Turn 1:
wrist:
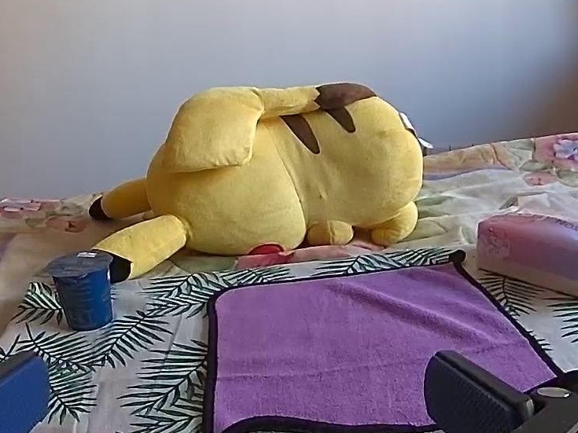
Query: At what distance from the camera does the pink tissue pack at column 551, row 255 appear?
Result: About 537 millimeters.
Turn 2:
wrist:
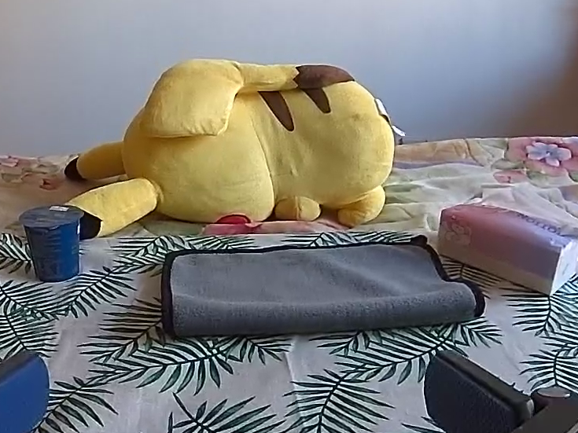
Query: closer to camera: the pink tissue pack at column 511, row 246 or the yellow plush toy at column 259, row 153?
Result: The pink tissue pack.
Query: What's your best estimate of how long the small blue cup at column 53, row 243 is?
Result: About 78 millimeters.
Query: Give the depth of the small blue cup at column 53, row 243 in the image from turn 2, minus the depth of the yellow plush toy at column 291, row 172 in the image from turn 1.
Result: -200 millimeters.
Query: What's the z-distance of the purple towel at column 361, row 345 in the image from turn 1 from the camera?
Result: About 488 millimeters.
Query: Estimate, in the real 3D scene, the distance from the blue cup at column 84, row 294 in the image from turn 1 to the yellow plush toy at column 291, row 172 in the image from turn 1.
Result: About 331 millimeters.
